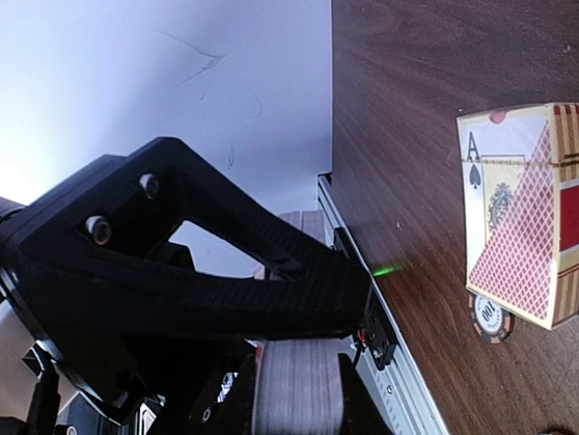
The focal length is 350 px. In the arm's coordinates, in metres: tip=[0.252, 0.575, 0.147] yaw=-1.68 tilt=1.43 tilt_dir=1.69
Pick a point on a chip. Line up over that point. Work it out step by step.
Chip: at (491, 321)
Spot straight below the gripper: (567, 293)
Error right in the image ≈ -0.031 m
Error up in the image ≈ -0.070 m
Image right, in the arm's axes = (cos(yaw), sin(yaw)) = (cos(-1.68), sin(-1.68)) = (-0.109, -0.994)
Image up, in the arm's axes = (-sin(yaw), cos(yaw)) = (0.994, -0.109)
Move = error right × image right + error up × image up = -0.031 × (-0.109, -0.994) + (-0.070) × (0.994, -0.109) = (-0.066, 0.038) m
Target = tip + move = (0.252, 0.575) + (-0.066, 0.038) = (0.186, 0.613) m
Length of the move = √((-0.066)² + 0.038²) = 0.076 m
Lined up before moving (within 0.02 m)? 0.076 ≥ 0.02, so no
